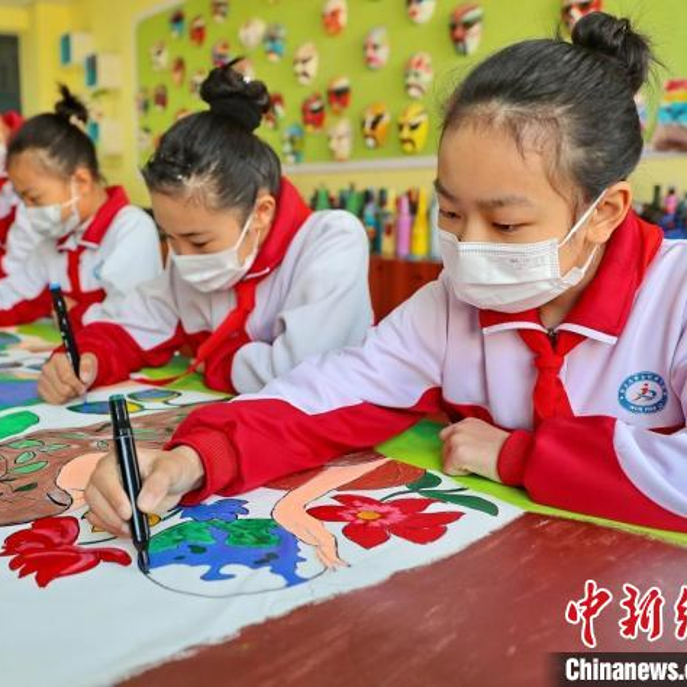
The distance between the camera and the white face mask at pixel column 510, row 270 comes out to 88.4 centimetres.
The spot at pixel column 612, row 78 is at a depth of 85.7 centimetres.
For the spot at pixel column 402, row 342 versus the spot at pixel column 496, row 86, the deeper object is the spot at pixel column 402, row 342.
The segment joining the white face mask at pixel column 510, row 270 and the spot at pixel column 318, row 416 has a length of 21.0 centimetres.
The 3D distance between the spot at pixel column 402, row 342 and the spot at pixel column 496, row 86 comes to 26.0 centimetres.
